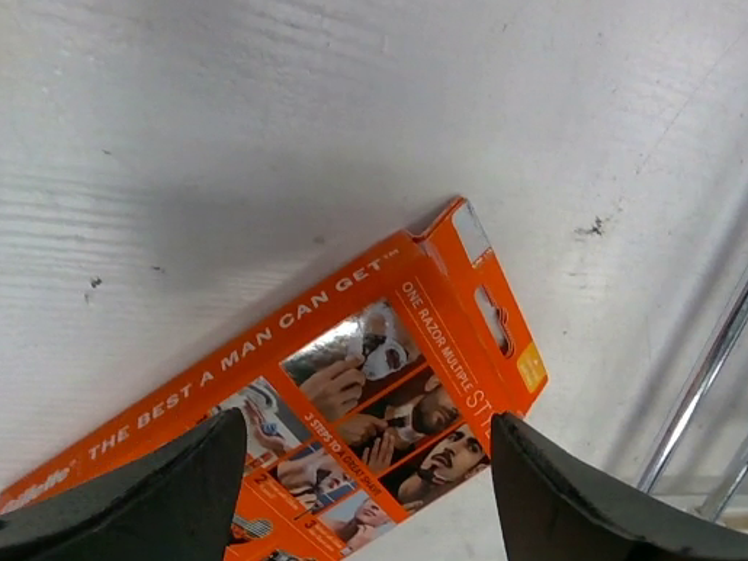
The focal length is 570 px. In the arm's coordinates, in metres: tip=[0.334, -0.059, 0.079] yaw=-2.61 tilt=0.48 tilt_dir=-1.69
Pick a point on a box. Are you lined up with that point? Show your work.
Box: pixel (368, 388)
Spot straight below the gripper: (336, 346)
Offset right in the image ≈ 0.010 m
Offset up in the image ≈ -0.019 m
Image right, in the arm's axes = (cos(yaw), sin(yaw)) = (cos(-2.61), sin(-2.61)) = (-0.862, -0.507)
Image up, in the arm's axes = (-sin(yaw), cos(yaw)) = (0.507, -0.862)
Move = offset right × image right + offset up × image up = 0.010 × (-0.862, -0.507) + (-0.019) × (0.507, -0.862) = (-0.018, 0.011) m
Goal = tip + move = (0.334, -0.059) + (-0.018, 0.011) = (0.316, -0.048) m
Distance to move = √((-0.018)² + 0.011²) = 0.021 m
Lined up (within 0.02 m)? 0.021 ≥ 0.02, so no
